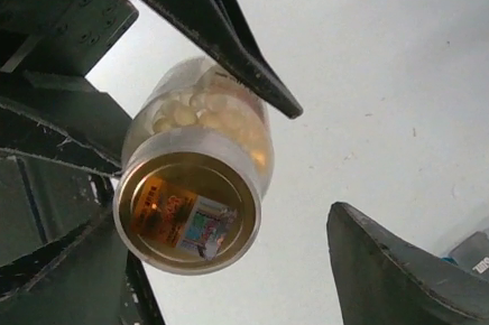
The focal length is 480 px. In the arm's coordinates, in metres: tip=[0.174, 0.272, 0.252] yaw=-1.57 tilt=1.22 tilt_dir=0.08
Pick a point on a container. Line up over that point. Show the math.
Container: pixel (196, 147)
Going straight down, the gripper lands at: (293, 274)
Error right in the image ≈ -0.001 m
Error up in the image ≈ 0.010 m
Image right, in the arm's axes = (cos(yaw), sin(yaw)) = (cos(-1.57), sin(-1.57)) = (0.001, -1.000)
Image up, in the arm's axes = (-sin(yaw), cos(yaw)) = (1.000, 0.001)
Move = error right * image right + error up * image up = -0.001 * (0.001, -1.000) + 0.010 * (1.000, 0.001) = (0.010, 0.001) m
Target = tip + move = (0.174, 0.272) + (0.010, 0.001) = (0.184, 0.273) m
Length of the move = sqrt(0.010^2 + 0.001^2) = 0.010 m
Lined up already (within 0.02 m)? 0.010 < 0.02, so yes
